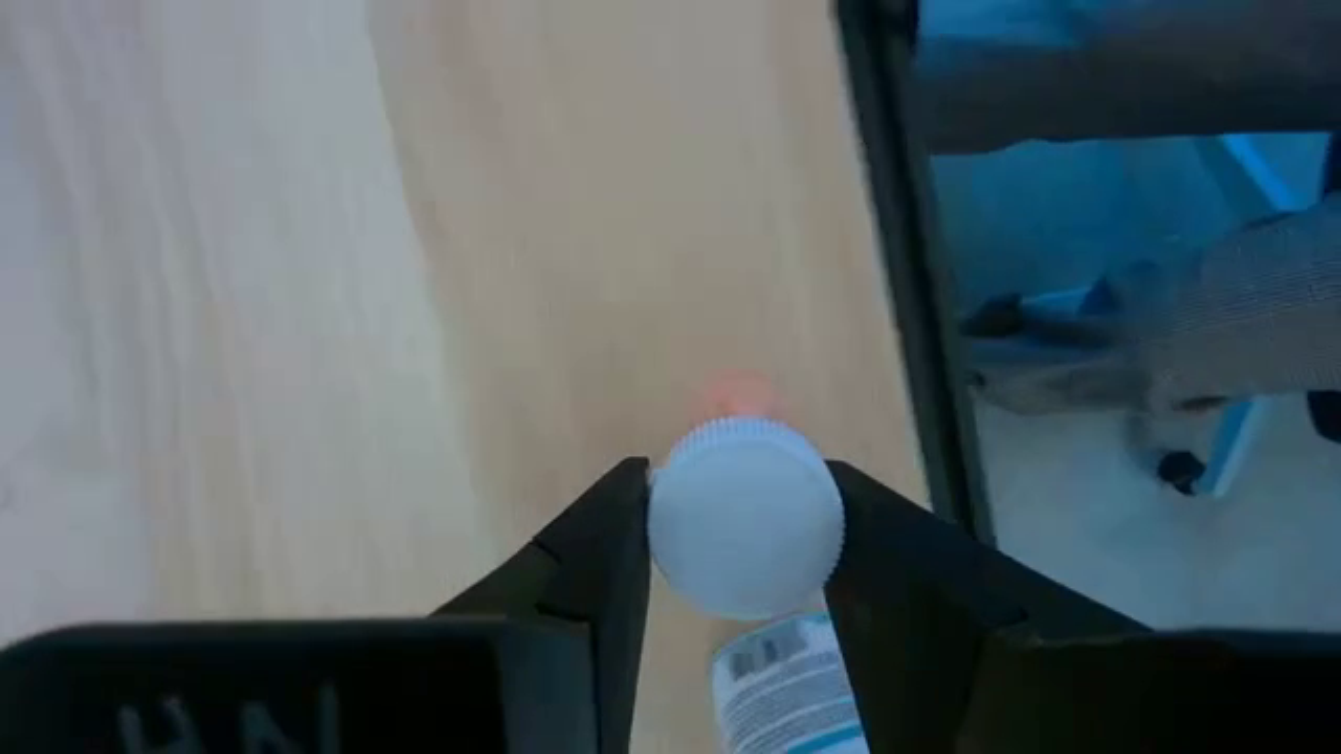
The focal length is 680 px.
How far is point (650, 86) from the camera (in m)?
0.168
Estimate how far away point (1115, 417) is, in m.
1.086
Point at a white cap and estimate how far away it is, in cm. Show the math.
Location: (746, 503)
Opposite edges: (648, 518), (843, 518)
Span in pixels = 843 − 648 = 195 px
Real span ≈ 2.6 cm
Distance from the camera = focal length × real span ÷ span in pixels = 680 × 2.6 ÷ 195 = 9.1 cm
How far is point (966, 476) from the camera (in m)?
0.200
